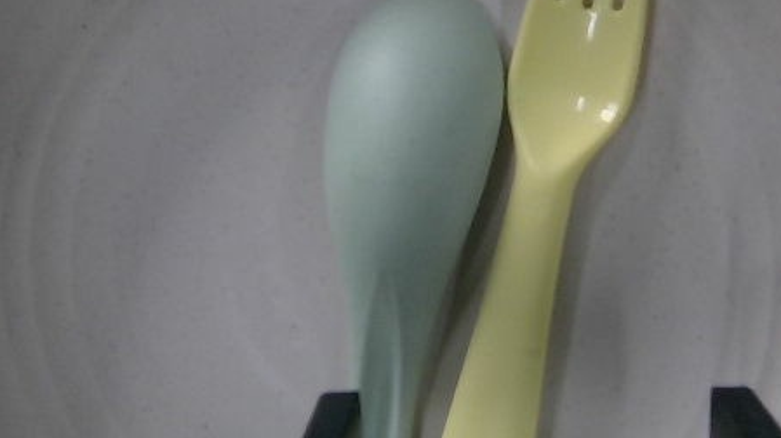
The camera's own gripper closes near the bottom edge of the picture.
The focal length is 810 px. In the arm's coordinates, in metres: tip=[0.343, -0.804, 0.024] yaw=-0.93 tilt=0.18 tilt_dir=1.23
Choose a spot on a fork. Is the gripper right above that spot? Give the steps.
Fork: at (580, 42)
Going straight down, the gripper lands at: (534, 417)
Gap right in the picture ≈ 0.012 m
Gap up in the picture ≈ 0.077 m
Picture right, in the arm's axes = (cos(yaw), sin(yaw)) = (cos(-0.93), sin(-0.93)) = (0.598, -0.802)
Picture up, in the arm's axes = (-sin(yaw), cos(yaw)) = (0.802, 0.598)
Move = gap right × picture right + gap up × picture up = 0.012 × (0.598, -0.802) + 0.077 × (0.802, 0.598) = (0.069, 0.036) m
Target = tip + move = (0.343, -0.804) + (0.069, 0.036) = (0.412, -0.768) m
Distance to move = √(0.069² + 0.036²) = 0.078 m
Lined up (within 0.02 m)? 0.078 ≥ 0.02, so no
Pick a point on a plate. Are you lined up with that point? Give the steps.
Plate: at (131, 341)
Going straight down, the gripper lands at: (534, 417)
Gap right in the picture ≈ -0.089 m
Gap up in the picture ≈ 0.014 m
Picture right, in the arm's axes = (cos(yaw), sin(yaw)) = (cos(-0.93), sin(-0.93)) = (0.598, -0.802)
Picture up, in the arm's axes = (-sin(yaw), cos(yaw)) = (0.802, 0.598)
Move = gap right × picture right + gap up × picture up = -0.089 × (0.598, -0.802) + 0.014 × (0.802, 0.598) = (-0.042, 0.080) m
Target = tip + move = (0.343, -0.804) + (-0.042, 0.080) = (0.301, -0.724) m
Distance to move = √((-0.042)² + 0.080²) = 0.090 m
Lined up (within 0.02 m)? 0.090 ≥ 0.02, so no
